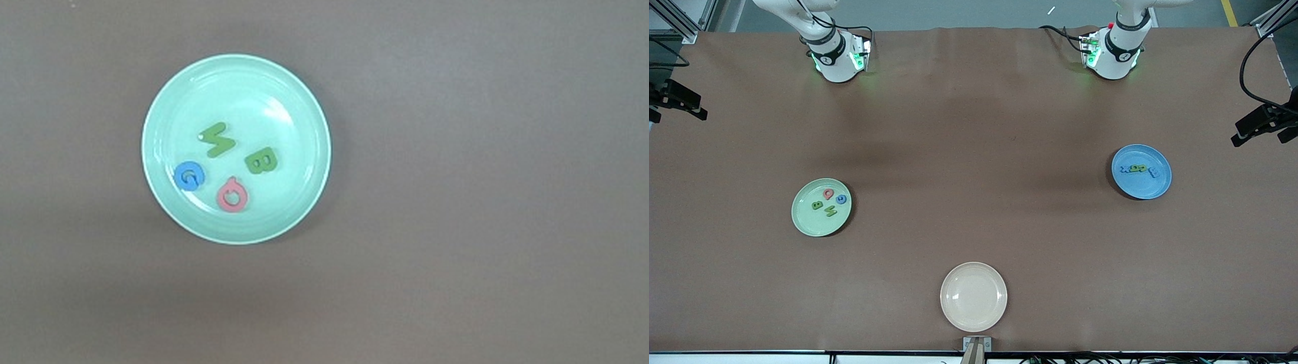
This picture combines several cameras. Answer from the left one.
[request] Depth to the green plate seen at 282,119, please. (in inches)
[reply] About 24 inches.
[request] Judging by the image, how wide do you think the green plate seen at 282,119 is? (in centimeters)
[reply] That'd be about 20 centimeters.
